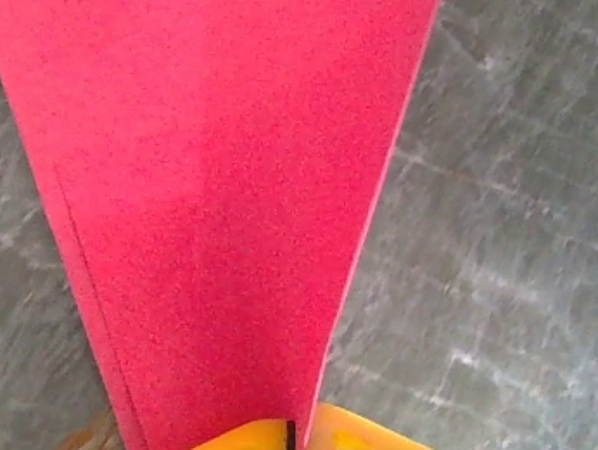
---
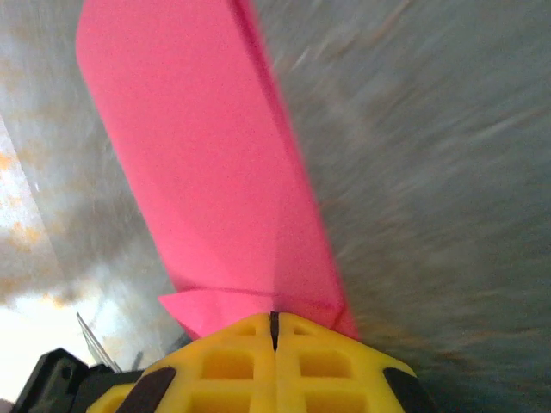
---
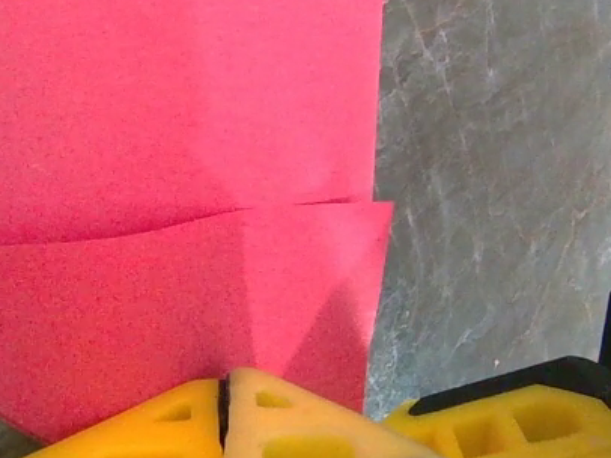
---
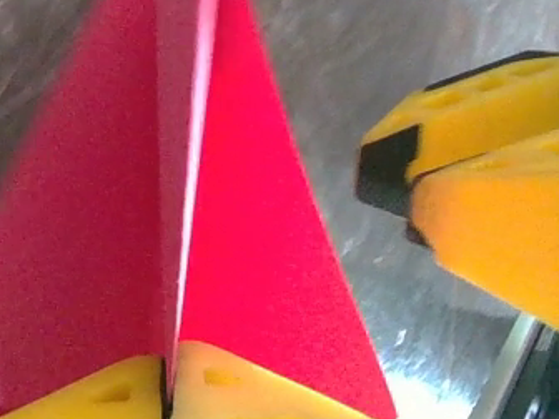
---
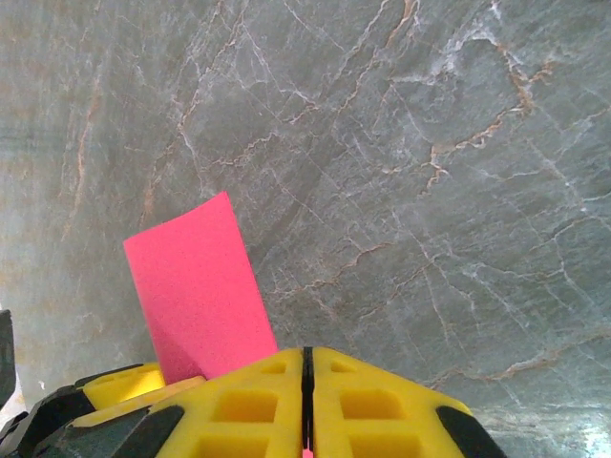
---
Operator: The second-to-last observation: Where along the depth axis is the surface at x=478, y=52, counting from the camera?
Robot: approx. 30 cm
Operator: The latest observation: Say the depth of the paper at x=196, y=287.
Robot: approx. 22 cm
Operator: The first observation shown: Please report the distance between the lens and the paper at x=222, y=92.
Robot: approx. 10 cm
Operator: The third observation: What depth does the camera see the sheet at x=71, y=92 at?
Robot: approx. 7 cm
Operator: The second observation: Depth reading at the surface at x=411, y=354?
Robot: approx. 6 cm
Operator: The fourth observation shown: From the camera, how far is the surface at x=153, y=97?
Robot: approx. 12 cm
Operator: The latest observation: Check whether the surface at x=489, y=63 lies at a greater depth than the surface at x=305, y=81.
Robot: no
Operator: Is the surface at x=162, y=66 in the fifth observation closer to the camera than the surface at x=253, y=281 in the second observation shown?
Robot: no
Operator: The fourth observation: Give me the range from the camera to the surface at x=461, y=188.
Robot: approx. 13 cm
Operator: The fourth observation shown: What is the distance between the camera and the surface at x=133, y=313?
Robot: approx. 12 cm
